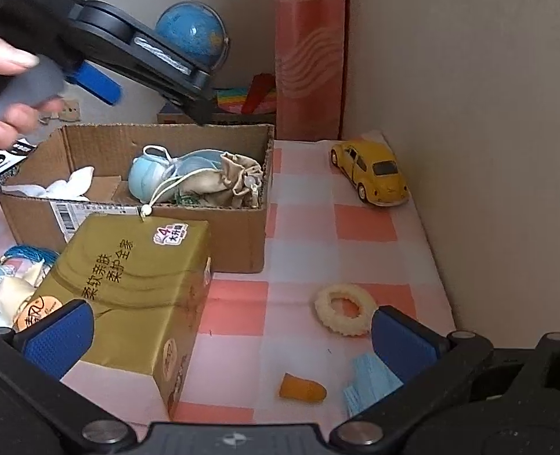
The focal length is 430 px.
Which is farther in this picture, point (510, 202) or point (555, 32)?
point (510, 202)

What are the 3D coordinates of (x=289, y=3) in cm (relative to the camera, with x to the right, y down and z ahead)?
(2.7, -43.5, 76.8)

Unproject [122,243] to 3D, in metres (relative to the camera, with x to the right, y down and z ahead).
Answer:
(-0.102, 0.011, 0.269)

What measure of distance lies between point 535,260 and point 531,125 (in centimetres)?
7.3

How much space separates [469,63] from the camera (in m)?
0.283

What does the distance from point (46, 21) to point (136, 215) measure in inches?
6.17

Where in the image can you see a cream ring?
(345, 308)

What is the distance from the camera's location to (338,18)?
2.633 ft

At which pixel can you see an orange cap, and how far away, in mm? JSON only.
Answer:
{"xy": [302, 389], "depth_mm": 242}

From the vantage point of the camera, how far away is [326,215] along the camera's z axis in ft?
1.333

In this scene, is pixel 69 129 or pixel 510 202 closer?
pixel 510 202

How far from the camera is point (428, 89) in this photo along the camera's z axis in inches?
15.00

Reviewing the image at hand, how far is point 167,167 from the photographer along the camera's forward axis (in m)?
0.382

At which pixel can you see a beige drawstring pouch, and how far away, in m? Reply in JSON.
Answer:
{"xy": [238, 174], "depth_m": 0.302}

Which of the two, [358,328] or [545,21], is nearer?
[545,21]

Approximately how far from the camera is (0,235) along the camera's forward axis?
37.2 centimetres

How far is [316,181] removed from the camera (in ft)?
1.491

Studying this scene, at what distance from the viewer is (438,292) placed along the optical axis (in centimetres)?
32.2

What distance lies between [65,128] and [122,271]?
24.3 centimetres

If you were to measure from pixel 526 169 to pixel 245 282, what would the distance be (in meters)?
0.216

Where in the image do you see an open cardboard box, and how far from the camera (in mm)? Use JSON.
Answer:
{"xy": [228, 234], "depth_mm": 312}

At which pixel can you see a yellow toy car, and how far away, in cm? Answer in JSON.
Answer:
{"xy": [371, 169], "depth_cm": 41.4}

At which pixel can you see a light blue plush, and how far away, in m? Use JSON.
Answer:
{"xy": [148, 174], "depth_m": 0.380}
